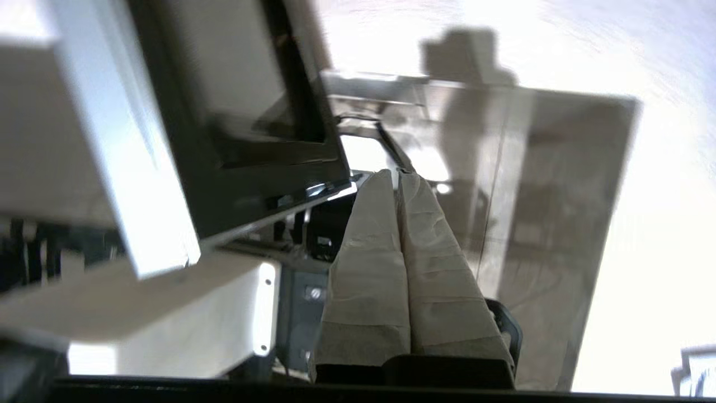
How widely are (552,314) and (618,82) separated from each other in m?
0.248

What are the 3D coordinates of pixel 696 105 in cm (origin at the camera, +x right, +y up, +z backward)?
(31.1, 9.0, -32.7)

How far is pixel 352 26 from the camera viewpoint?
1.248 feet

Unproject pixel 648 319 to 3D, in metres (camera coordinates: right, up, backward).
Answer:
(0.295, -0.119, -0.362)

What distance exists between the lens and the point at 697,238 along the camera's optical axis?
0.345 meters

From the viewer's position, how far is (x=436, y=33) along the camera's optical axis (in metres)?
0.363

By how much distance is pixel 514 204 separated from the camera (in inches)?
15.27

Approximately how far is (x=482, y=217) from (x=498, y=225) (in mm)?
19

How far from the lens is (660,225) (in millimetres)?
349

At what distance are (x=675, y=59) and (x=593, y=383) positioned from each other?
0.337m

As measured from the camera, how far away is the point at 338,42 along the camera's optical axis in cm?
38.6

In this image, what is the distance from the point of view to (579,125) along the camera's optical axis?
0.352 m

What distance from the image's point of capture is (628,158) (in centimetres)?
34.7

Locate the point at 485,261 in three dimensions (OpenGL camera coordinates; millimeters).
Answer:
(145, -67, -411)

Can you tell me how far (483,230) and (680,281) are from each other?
0.193 metres

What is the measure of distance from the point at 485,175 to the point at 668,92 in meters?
0.177

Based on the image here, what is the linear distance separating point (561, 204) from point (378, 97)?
0.224 metres

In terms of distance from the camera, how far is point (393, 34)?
37.2 centimetres
